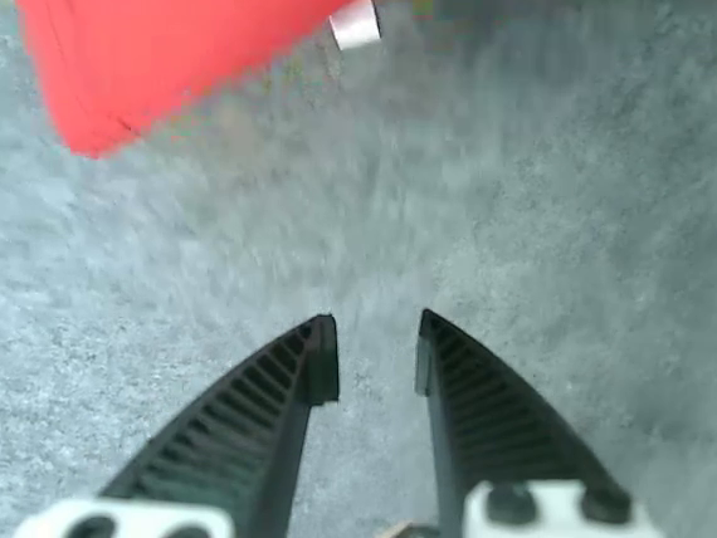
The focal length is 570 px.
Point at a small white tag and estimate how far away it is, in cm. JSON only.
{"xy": [354, 25], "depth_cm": 18.4}
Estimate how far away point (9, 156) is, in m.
0.20
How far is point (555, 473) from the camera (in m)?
0.08
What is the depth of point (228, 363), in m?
0.23
